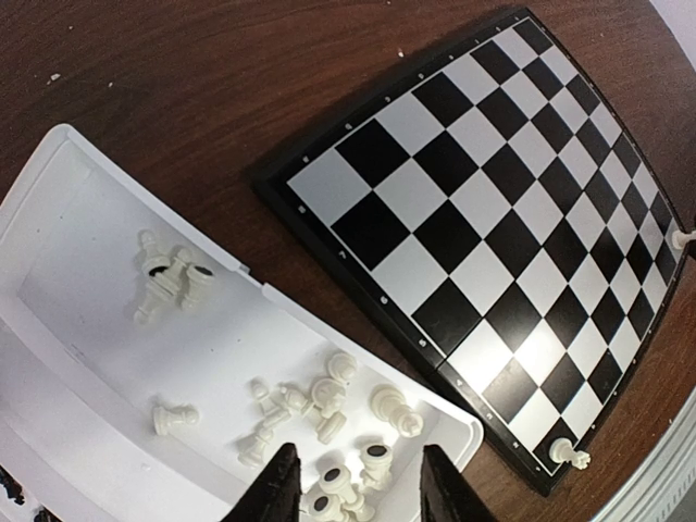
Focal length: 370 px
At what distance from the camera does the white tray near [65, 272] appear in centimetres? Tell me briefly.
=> Close to 16.8 centimetres.
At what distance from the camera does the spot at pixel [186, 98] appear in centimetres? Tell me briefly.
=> Close to 19.3 centimetres.
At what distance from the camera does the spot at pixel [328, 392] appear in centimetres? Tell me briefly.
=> Close to 18.5 centimetres.
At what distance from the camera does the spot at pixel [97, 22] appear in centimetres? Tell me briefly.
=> Close to 18.2 centimetres.
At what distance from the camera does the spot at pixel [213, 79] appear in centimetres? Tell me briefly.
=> Close to 19.8 centimetres.
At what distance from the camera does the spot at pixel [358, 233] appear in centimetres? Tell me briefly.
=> Close to 19.1 centimetres.
